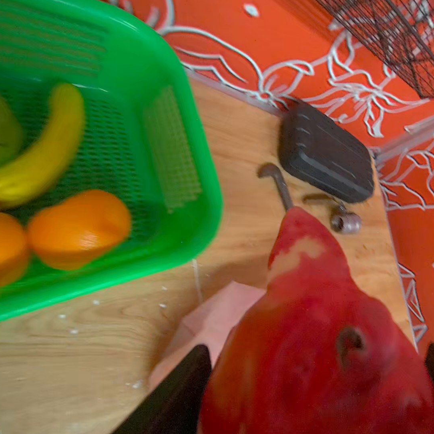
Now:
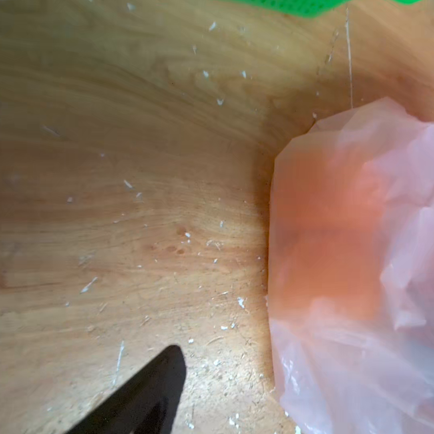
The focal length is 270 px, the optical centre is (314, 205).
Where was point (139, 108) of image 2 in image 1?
[1, 364]
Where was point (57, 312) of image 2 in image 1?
out of view
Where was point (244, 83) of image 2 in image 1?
[97, 307]
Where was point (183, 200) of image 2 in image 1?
[39, 420]
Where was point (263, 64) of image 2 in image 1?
[114, 287]
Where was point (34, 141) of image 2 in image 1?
out of view
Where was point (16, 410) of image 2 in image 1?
out of view
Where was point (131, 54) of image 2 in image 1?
out of view
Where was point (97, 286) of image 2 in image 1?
out of view
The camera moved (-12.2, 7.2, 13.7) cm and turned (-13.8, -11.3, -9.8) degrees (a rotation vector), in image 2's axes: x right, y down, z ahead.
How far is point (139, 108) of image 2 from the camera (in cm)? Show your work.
In image 1: (1, 364)
Lens distortion: small, but non-square pixels can throw off triangulation
Depth by eye ≈ 15.5 cm
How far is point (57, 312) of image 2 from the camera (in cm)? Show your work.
In image 1: out of view, so can't triangulate
Depth by eye ≈ 13.4 cm
